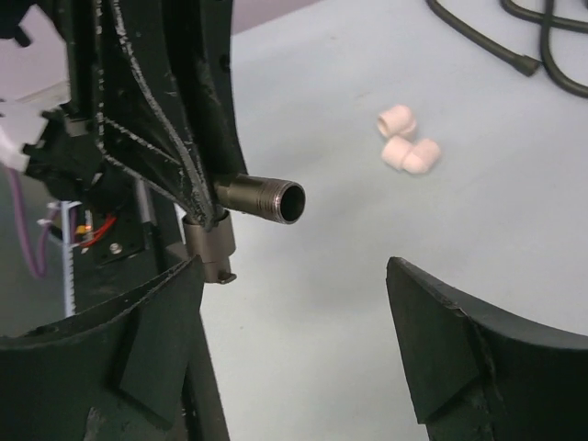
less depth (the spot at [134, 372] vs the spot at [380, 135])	spot at [134, 372]
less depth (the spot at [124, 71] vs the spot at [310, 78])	spot at [124, 71]
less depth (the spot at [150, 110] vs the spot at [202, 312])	spot at [150, 110]
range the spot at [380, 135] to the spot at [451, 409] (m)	0.450
